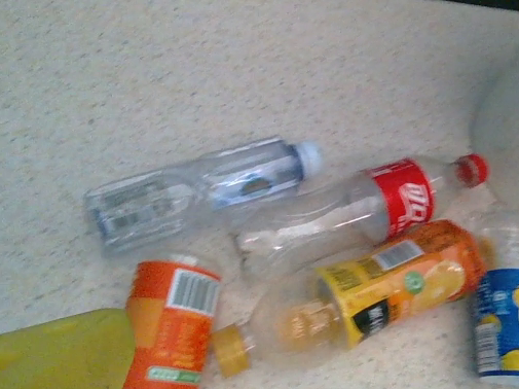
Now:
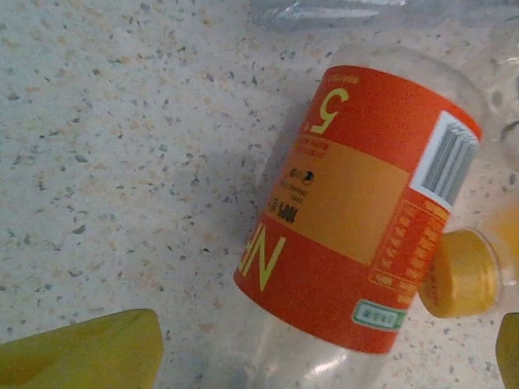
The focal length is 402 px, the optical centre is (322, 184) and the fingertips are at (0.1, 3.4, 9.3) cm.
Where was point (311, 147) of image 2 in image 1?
[128, 304]
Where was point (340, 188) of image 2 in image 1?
[135, 317]
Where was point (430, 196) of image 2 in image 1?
[179, 307]
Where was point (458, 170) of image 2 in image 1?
[197, 292]
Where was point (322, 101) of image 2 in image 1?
[133, 282]
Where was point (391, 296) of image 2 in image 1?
[170, 362]
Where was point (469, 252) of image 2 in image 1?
[226, 334]
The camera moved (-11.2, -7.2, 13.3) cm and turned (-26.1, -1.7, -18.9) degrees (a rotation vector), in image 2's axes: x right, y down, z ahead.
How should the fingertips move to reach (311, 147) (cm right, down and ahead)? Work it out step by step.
Match in image 1: (128, 304)
Lens distortion: small
Without the rotation = (128, 304) rotated by (26.1, 1.7, 18.9) degrees = (144, 53)
Parallax in x = 144 - 311 = -167 px
Pixels from centre = 144 - 322 = -178 px
Depth = (focal length * move right - pixels from centre * move ahead) / parallax = (402 * (-11.2) - (-178) * 13.3) / (-167) = (-4502.4 - (-2367.4)) / (-167) = -2135 / (-167) = 12.8 cm
Right of the camera = (x - centre x) * depth / focal length = (311 - 322) * 12.8 / 402 = -0.4 cm
Down from the camera = (y - centre y) * depth / focal length = (147 - 184) * 12.8 / 402 = -1.2 cm
From the fingertips = (right, down, depth) - fingertips = (-0.4, -1.2, 12.8) - (0.1, 3.4, 9.3) = (-0.5, -4.6, 3.5) cm
Between the fingers? no
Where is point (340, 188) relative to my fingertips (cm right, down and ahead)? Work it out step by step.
Match in image 1: (135, 317)
Lens distortion: small
Without the rotation = (135, 317) rotated by (26.1, 1.7, 18.9) degrees = (149, 68)
Parallax in x = 149 - 340 = -191 px
Pixels from centre = 149 - 322 = -173 px
Depth = (focal length * move right - pixels from centre * move ahead) / parallax = (402 * (-11.2) - (-173) * 13.3) / (-191) = (-4502.4 - (-2300.9)) / (-191) = -2201.5 / (-191) = 11.5 cm
Right of the camera = (x - centre x) * depth / focal length = (340 - 322) * 11.5 / 402 = 0.5 cm
Down from the camera = (y - centre y) * depth / focal length = (188 - 184) * 11.5 / 402 = 0.1 cm
From the fingertips = (right, down, depth) - fingertips = (0.5, 0.1, 11.5) - (0.1, 3.4, 9.3) = (0.4, -3.3, 2.2) cm
Between the fingers? no
